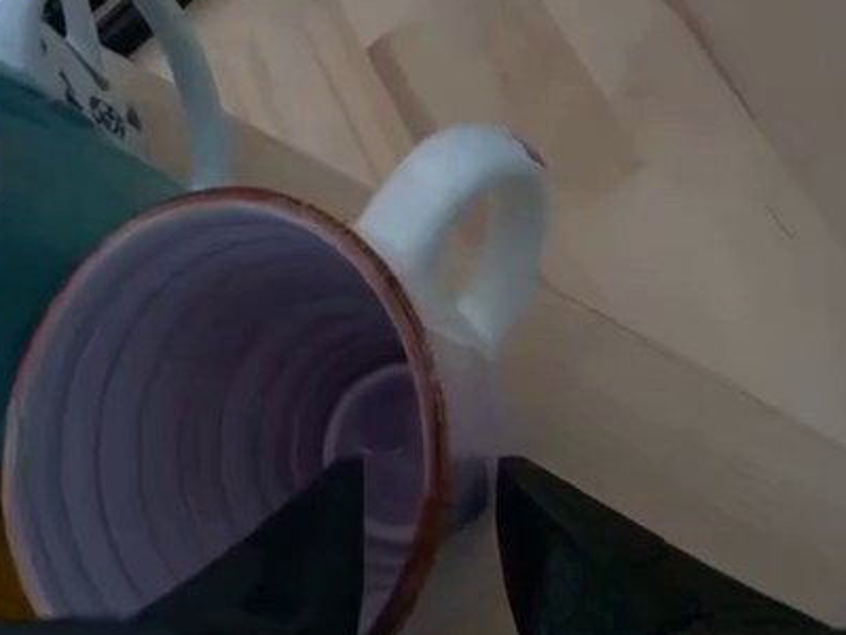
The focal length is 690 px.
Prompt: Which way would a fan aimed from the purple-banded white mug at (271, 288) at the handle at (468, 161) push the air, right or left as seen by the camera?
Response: right

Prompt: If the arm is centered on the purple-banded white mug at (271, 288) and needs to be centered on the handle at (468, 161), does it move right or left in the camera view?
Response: right

